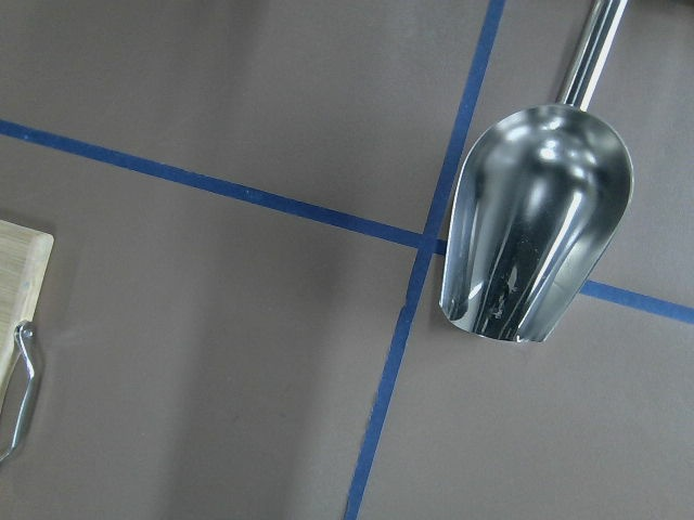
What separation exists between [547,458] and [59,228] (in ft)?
1.204

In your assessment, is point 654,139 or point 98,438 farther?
point 98,438

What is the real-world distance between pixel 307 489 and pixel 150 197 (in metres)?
0.226

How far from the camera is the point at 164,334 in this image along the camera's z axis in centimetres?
34.6

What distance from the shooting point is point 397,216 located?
1.099ft

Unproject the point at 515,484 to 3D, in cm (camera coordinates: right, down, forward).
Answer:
(11.1, 15.0, 33.2)

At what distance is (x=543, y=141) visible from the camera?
0.972 feet

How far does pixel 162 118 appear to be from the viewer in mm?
344

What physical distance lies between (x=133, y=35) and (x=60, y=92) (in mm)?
65

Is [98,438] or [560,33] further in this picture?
[98,438]

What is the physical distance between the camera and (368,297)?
33.7 centimetres

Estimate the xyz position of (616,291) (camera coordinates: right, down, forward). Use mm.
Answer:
(175, 22, 328)

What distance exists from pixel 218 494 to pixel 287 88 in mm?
282

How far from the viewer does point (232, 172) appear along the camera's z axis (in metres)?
0.341

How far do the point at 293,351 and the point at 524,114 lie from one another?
210 millimetres

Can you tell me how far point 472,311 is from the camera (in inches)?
12.65

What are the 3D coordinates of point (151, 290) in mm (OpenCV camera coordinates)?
(-136, 22, 346)

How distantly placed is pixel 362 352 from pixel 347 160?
130mm

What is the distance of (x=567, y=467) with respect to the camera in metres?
0.330

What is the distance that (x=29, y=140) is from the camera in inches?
13.77
